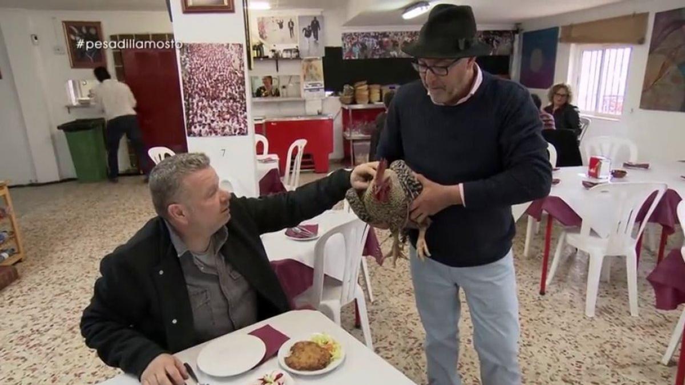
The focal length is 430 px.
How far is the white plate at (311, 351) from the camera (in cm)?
103.2
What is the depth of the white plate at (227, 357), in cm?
105.7
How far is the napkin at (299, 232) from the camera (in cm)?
208.4
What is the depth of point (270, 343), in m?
1.120
